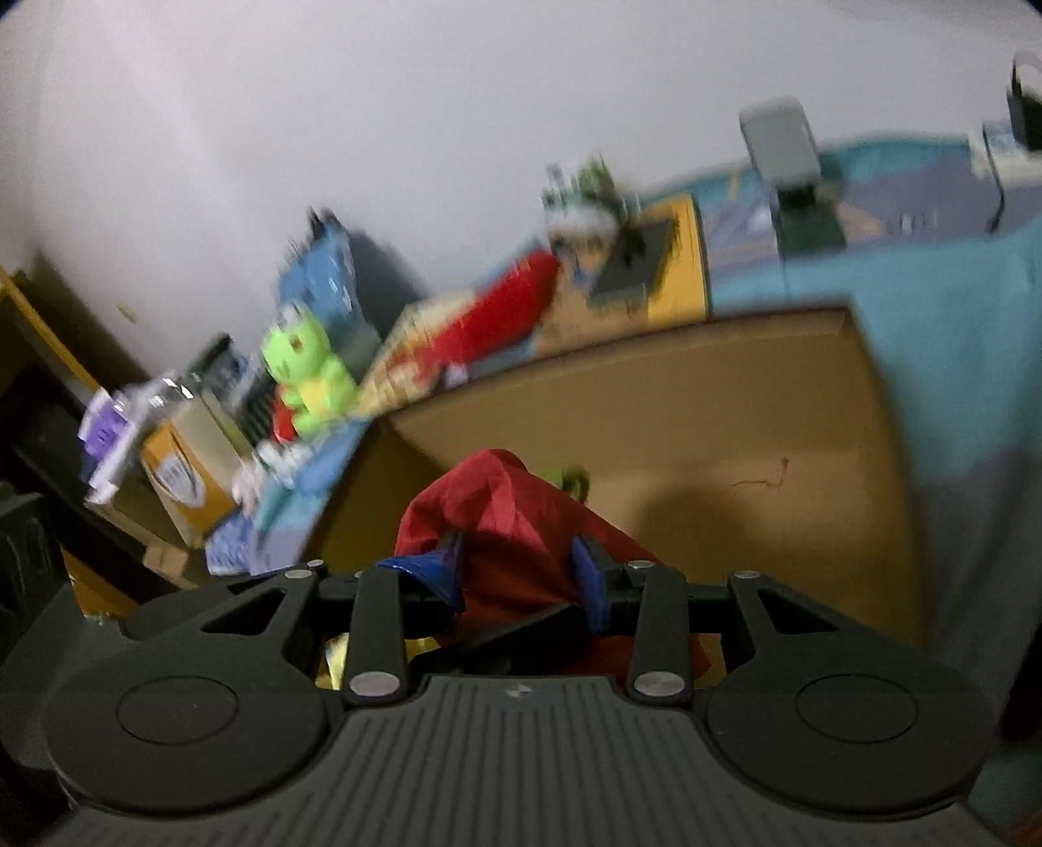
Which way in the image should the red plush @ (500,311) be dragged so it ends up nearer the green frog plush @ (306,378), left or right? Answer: Left
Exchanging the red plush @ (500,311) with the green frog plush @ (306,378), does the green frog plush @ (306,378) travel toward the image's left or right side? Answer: Right
